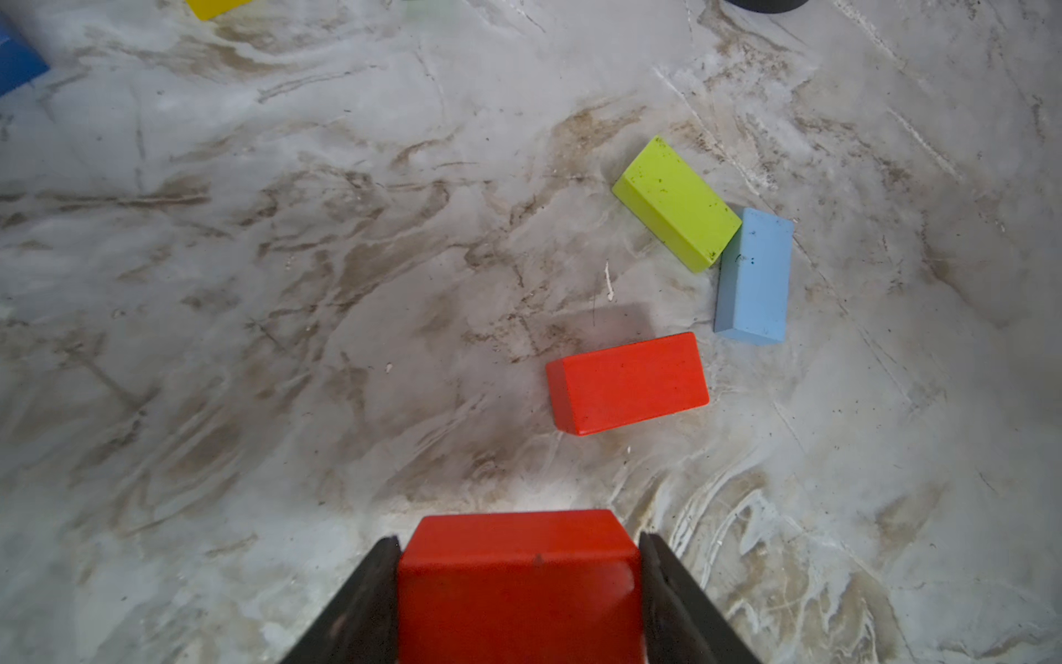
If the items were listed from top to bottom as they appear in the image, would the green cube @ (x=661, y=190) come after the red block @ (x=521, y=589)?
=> no
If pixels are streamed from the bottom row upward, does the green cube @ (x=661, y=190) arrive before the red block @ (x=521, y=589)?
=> no
